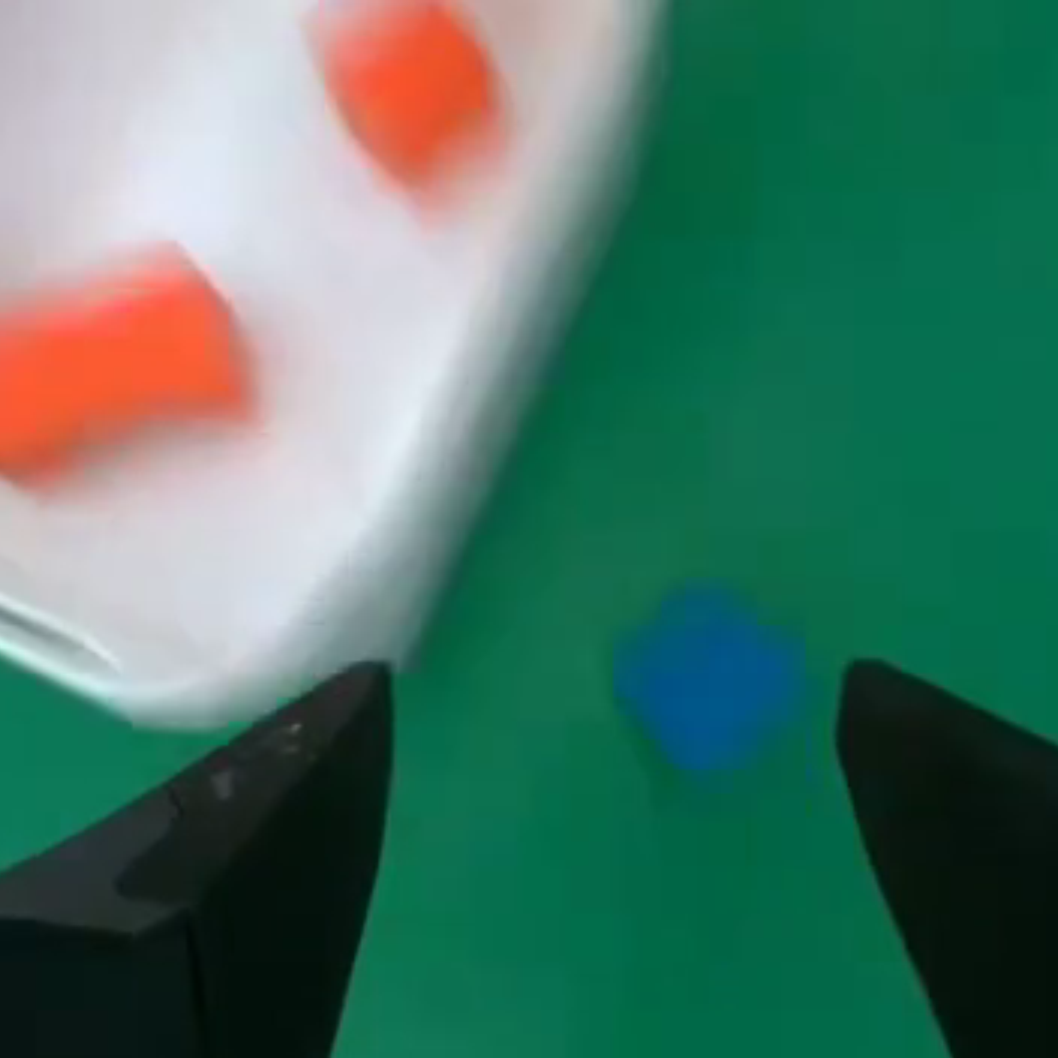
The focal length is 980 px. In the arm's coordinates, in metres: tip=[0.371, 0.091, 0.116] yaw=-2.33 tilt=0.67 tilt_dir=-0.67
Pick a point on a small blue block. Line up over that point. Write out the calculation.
Small blue block: pixel (707, 674)
Spot straight below the gripper: (609, 797)
Error right in the image ≈ 0.023 m
Error up in the image ≈ 0.027 m
Image right, in the arm's axes = (cos(yaw), sin(yaw)) = (cos(-2.33), sin(-2.33)) = (-0.688, -0.725)
Image up, in the arm's axes = (-sin(yaw), cos(yaw)) = (0.725, -0.688)
Move = error right × image right + error up × image up = 0.023 × (-0.688, -0.725) + 0.027 × (0.725, -0.688) = (0.004, -0.035) m
Goal = tip + move = (0.371, 0.091) + (0.004, -0.035) = (0.375, 0.056) m
Length of the move = √(0.004² + (-0.035)²) = 0.035 m
Lined up before moving (within 0.02 m)? 0.035 ≥ 0.02, so no
